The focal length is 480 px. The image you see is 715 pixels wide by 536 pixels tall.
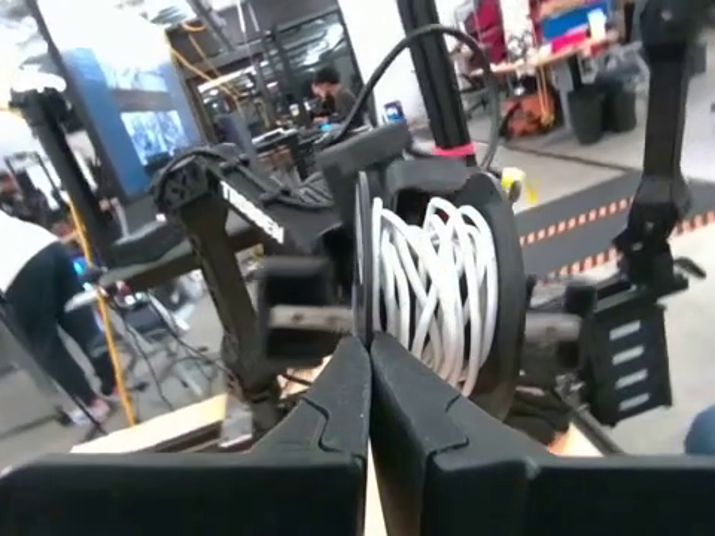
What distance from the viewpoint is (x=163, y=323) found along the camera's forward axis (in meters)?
2.246

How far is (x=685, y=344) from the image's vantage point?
1.655m

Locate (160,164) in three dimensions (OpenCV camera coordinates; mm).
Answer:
(-450, -236, 1071)

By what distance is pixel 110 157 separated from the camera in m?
0.864

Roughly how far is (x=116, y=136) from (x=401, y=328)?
3.117 feet

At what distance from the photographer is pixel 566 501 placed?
3.7cm

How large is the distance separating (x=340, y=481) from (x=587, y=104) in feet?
14.084

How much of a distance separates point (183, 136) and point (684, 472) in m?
1.404

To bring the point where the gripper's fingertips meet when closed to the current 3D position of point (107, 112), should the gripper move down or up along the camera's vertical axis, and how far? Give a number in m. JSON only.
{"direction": "up", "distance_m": 0.322}

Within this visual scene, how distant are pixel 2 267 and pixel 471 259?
2.467 meters

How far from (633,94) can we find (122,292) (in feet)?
13.057

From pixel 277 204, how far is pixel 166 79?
104.1 cm

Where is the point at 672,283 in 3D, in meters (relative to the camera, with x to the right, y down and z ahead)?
(0.456, 0.023, 0.724)

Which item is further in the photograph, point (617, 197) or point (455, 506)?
point (617, 197)

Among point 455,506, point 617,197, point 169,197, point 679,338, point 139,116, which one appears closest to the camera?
point 455,506

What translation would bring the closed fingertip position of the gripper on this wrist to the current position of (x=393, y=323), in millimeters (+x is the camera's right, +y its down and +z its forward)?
(7, -5, 22)

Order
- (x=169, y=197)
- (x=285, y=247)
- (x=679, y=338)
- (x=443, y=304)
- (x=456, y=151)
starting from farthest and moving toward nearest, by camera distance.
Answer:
1. (x=679, y=338)
2. (x=456, y=151)
3. (x=169, y=197)
4. (x=285, y=247)
5. (x=443, y=304)

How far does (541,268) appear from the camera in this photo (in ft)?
7.717

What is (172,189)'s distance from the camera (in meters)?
0.522

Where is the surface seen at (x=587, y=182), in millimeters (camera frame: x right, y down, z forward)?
(1459, -546, 3159)

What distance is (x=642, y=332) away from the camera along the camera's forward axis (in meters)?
0.725

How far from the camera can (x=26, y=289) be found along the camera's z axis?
6.739 ft

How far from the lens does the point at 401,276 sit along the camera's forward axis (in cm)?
13.4

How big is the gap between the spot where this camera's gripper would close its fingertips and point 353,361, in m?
0.024

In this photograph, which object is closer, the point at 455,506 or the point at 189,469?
the point at 189,469

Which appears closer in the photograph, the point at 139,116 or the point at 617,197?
the point at 139,116

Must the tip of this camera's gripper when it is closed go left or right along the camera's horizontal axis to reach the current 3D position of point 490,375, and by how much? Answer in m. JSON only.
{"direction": "right", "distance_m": 0.036}
